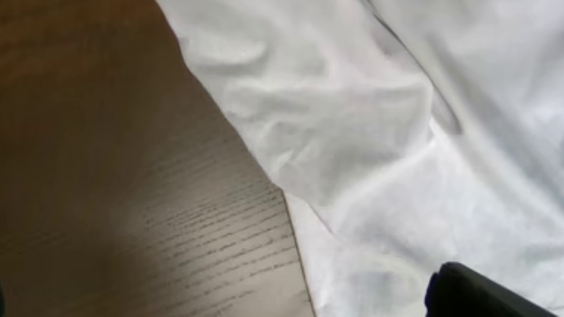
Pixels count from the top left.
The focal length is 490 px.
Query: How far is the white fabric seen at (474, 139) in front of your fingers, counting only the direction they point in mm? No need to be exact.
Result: 199 mm
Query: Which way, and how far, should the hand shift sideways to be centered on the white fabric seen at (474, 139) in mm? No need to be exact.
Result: right by 163 mm
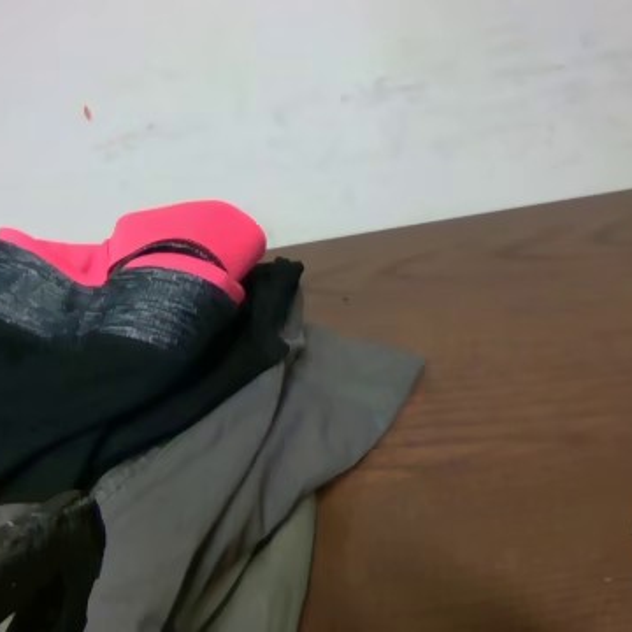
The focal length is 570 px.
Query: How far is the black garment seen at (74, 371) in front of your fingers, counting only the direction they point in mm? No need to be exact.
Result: 125 mm
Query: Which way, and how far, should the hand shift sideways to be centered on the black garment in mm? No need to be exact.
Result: left by 120 mm
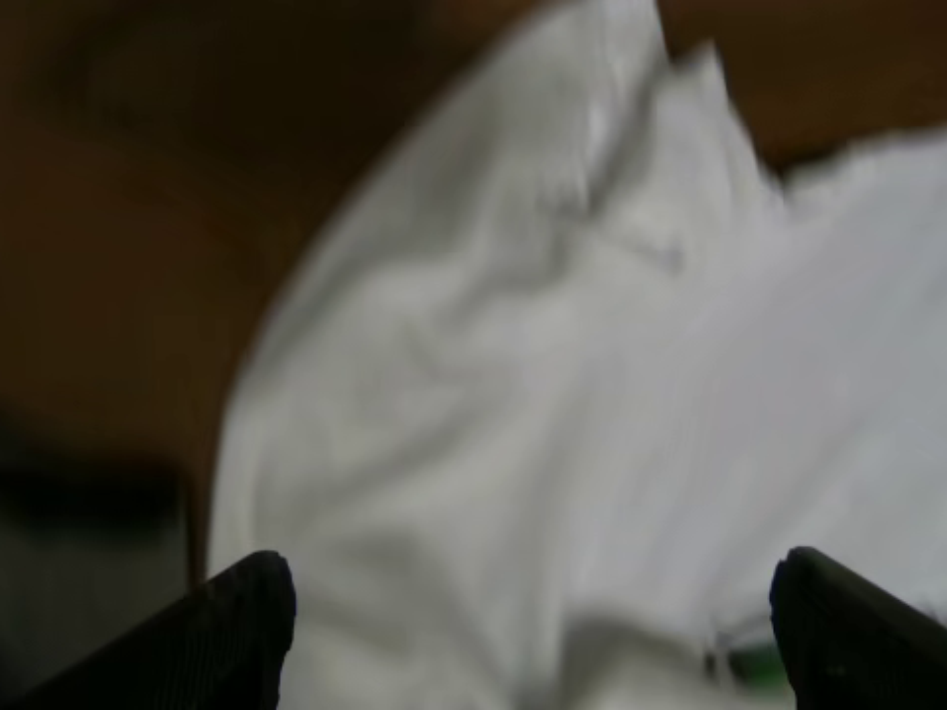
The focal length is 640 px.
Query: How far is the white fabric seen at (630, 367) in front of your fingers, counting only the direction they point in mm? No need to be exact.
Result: 160 mm
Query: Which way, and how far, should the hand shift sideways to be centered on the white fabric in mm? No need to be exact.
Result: right by 39 mm
